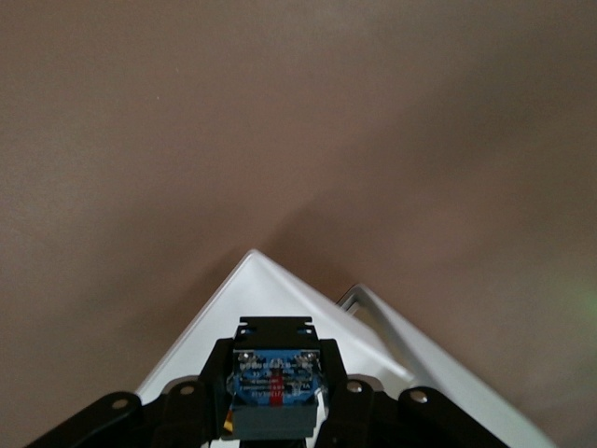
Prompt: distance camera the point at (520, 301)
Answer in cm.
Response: It's 45.5 cm away.

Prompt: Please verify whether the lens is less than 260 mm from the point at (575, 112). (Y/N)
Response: N

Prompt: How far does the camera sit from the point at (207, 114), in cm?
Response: Depth: 32.2 cm.

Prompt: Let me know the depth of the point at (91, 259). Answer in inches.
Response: 13.4 in.

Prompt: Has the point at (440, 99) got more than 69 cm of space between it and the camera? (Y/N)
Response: N

